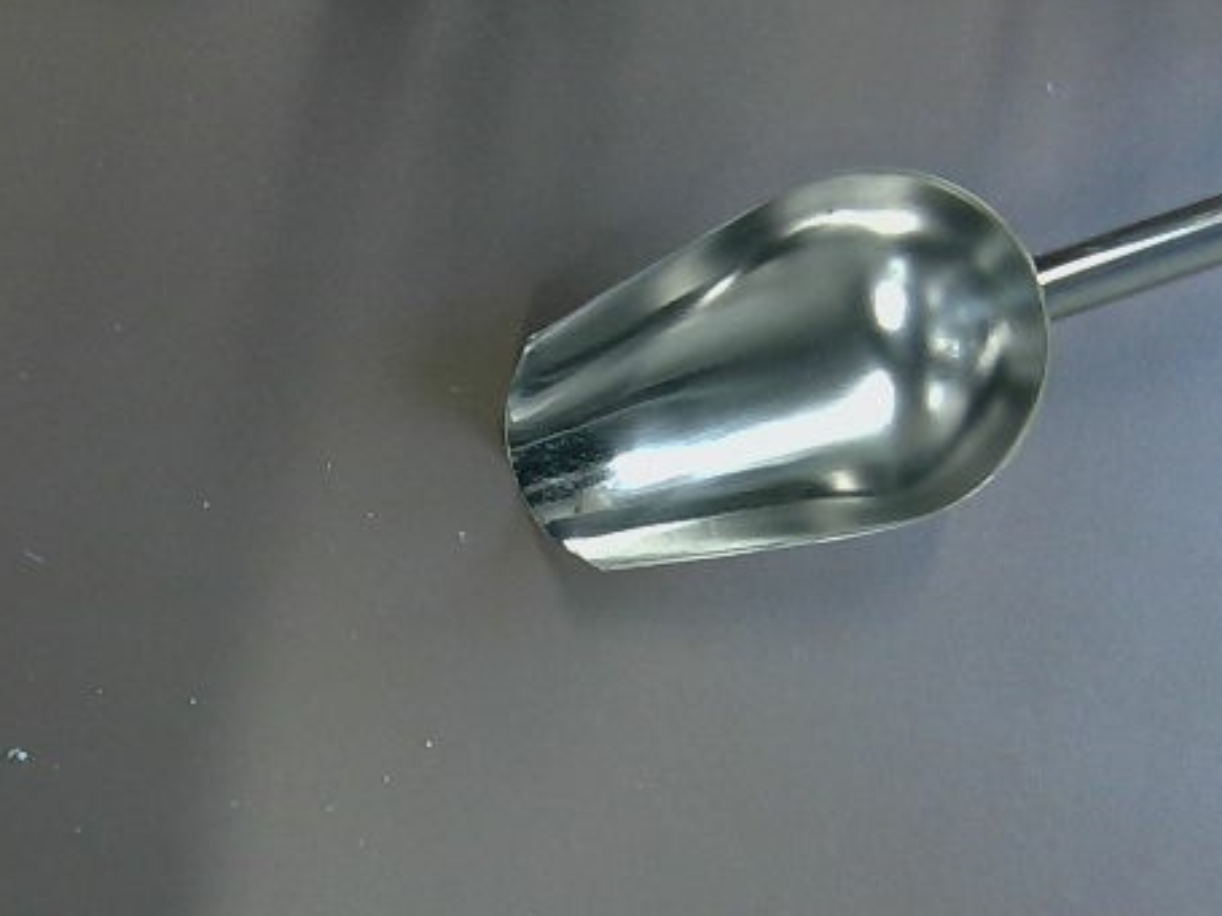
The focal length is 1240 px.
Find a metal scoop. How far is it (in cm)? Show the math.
Location: (820, 374)
Endpoints: (871, 173), (996, 467)
Size in the image = sqrt((996 - 871)**2 + (467 - 173)**2) = 319 px
Physical size ~ 8.8 cm
Distance = focal length * physical size / size in the image = 1240 * 8.8 / 319 = 34.2 cm
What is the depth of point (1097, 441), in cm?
38.3
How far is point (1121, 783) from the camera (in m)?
0.387
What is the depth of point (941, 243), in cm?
34.1
